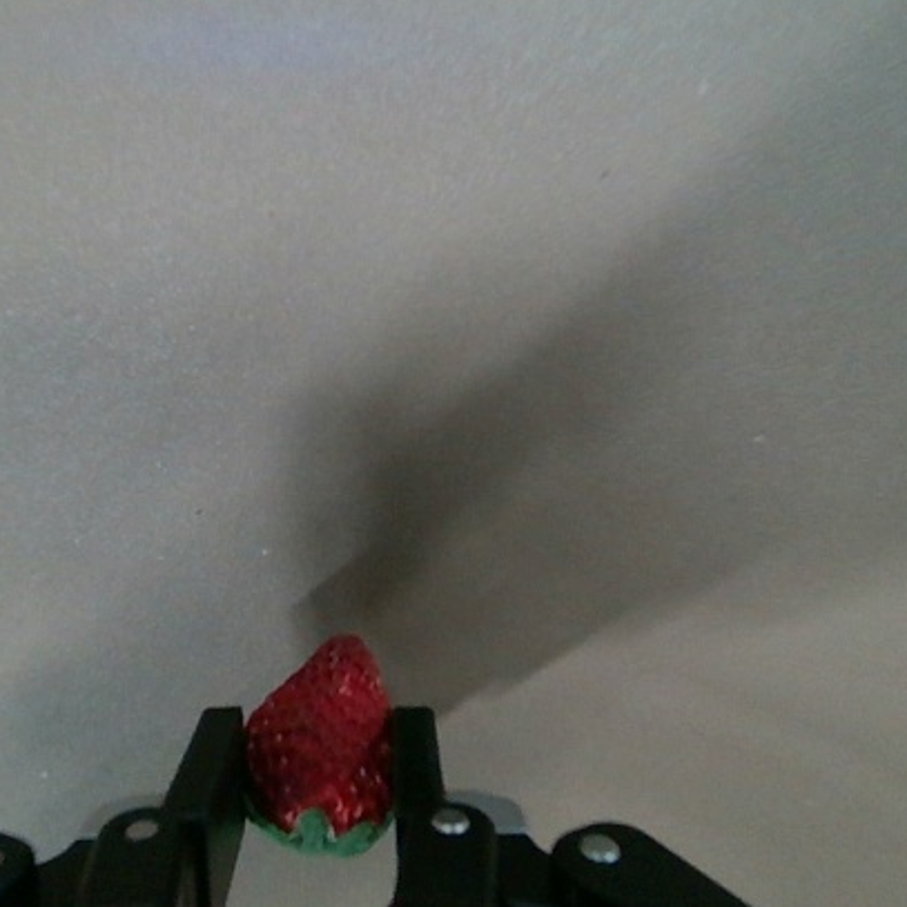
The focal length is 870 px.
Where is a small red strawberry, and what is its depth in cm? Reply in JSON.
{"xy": [317, 738], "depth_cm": 14.5}
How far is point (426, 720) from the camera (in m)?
0.151
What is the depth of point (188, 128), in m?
0.143
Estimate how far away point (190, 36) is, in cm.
13.8
